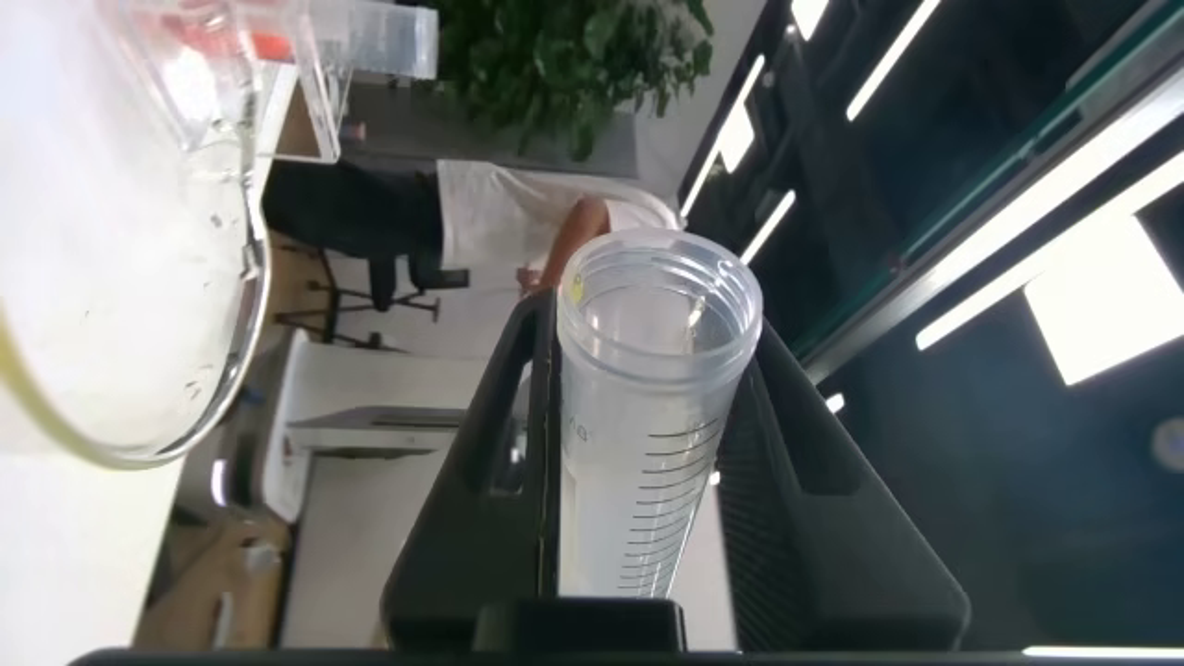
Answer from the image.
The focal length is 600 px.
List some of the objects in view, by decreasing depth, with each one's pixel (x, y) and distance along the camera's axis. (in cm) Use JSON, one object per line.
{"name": "white desk", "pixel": [359, 515], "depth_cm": 302.7}
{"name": "black office chair", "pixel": [426, 274], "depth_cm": 292.7}
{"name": "green leafy plant", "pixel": [537, 67], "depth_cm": 258.7}
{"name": "clear plastic container", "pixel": [195, 60], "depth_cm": 29.4}
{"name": "clear plastic container", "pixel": [385, 37], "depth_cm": 26.8}
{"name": "white desk", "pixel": [98, 246], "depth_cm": 23.8}

